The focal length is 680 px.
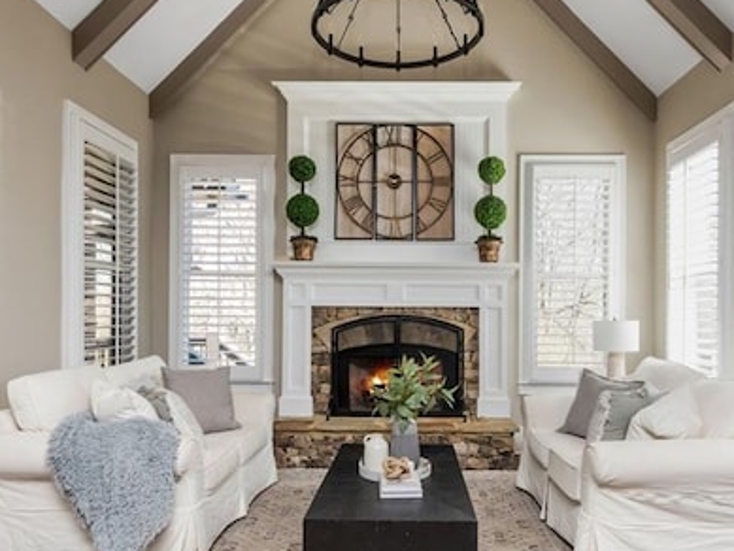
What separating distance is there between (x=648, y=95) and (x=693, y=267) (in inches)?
63.6

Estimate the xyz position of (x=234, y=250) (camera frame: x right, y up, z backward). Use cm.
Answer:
(-111, 21, -585)

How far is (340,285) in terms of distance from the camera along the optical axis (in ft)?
18.4

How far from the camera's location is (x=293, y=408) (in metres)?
5.61

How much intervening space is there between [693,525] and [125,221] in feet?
14.4

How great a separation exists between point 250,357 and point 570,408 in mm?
2800

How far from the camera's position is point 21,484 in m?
3.11

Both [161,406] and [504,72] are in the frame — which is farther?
[504,72]

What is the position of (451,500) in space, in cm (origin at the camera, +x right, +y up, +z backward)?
(39, -105, -308)

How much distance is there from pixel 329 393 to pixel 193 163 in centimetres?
226

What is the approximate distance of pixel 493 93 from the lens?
566 centimetres

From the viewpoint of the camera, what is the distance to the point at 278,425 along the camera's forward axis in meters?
5.26

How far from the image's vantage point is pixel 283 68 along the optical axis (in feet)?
19.4

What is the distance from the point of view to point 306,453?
17.1ft

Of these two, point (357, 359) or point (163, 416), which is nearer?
point (163, 416)

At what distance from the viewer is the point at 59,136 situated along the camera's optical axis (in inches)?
173

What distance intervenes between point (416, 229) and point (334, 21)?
1.88 meters

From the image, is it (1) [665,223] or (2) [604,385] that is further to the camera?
(1) [665,223]

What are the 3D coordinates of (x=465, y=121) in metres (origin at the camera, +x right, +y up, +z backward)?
(0.82, 1.27, -5.71)

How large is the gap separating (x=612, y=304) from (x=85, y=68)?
431 centimetres

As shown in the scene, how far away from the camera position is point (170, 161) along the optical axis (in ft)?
19.4
